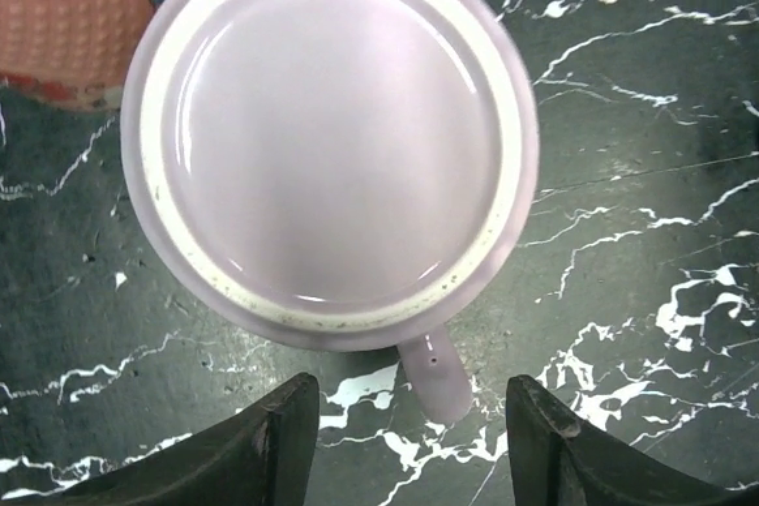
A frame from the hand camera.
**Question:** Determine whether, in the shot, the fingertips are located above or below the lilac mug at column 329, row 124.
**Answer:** Below

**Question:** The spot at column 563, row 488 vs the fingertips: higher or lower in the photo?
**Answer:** Lower

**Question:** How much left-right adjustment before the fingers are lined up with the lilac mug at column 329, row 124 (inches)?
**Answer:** Left 0.7 inches

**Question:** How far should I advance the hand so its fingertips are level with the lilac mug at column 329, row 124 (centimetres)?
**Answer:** Approximately 4.0 centimetres

